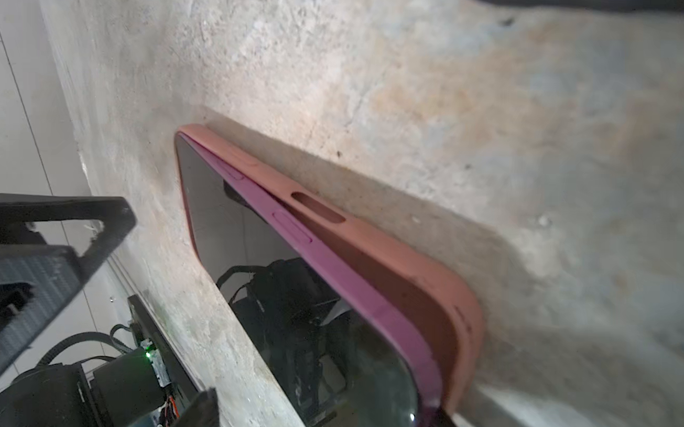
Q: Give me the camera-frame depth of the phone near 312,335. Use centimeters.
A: 11.0 cm
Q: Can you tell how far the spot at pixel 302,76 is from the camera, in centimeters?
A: 10.5 cm
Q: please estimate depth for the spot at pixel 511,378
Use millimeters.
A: 86 mm
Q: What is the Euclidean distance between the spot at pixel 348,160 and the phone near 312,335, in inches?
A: 2.0 in
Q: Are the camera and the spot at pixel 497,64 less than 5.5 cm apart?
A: No
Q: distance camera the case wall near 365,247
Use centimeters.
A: 9.9 cm
